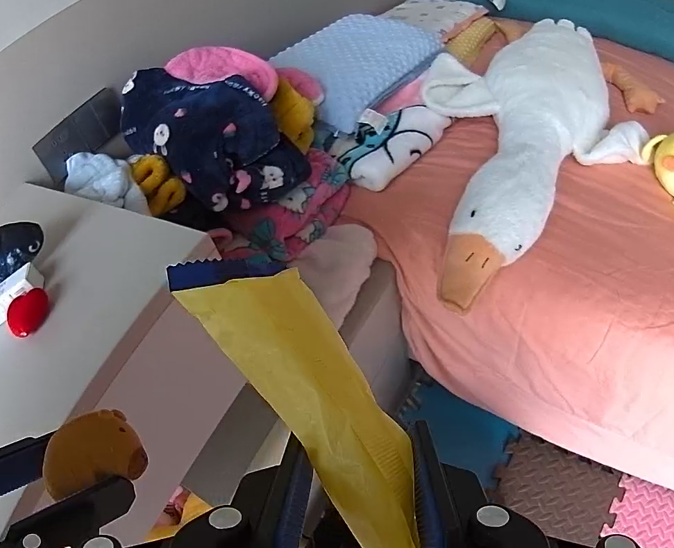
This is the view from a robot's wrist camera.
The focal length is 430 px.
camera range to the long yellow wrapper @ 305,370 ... 10.3cm.
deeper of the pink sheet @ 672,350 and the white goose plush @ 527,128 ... The white goose plush.
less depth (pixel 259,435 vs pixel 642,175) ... Pixel 259,435.
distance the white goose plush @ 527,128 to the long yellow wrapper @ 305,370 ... 70.2cm.
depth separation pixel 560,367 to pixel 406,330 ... 16.9cm.
